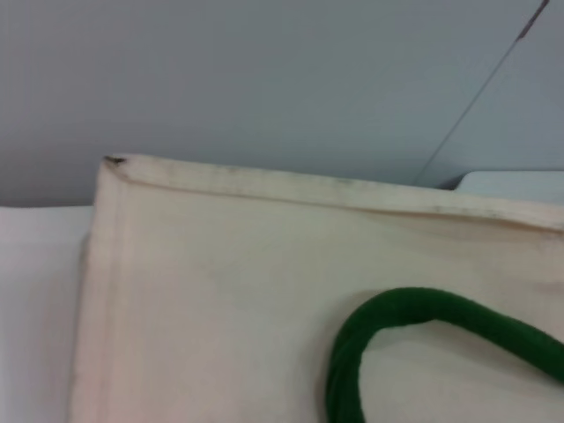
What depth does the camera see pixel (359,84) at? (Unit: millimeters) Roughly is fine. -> 289 mm
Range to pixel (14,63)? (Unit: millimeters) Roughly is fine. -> 218 mm
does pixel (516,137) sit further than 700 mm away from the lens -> nope
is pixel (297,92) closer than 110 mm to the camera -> nope
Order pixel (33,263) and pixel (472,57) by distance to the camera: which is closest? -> pixel (33,263)
